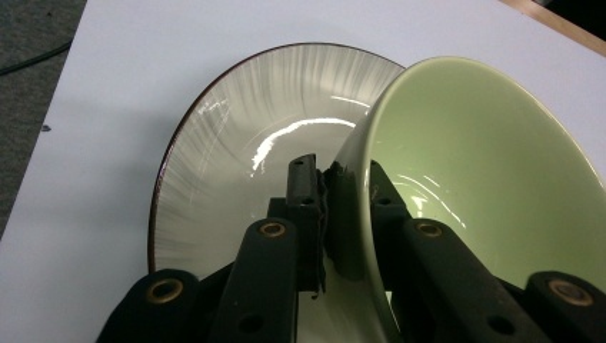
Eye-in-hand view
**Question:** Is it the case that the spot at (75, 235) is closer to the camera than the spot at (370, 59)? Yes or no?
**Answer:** Yes

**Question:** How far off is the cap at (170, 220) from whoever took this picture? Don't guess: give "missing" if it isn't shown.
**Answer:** missing

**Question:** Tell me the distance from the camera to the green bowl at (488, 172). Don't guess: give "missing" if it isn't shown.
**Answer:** 6.8 inches

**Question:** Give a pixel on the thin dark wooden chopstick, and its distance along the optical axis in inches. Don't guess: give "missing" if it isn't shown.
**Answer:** missing

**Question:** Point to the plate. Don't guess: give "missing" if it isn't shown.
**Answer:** (250, 120)

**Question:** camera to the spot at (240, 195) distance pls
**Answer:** 5.1 inches

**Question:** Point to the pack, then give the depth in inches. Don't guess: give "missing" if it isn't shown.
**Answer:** missing

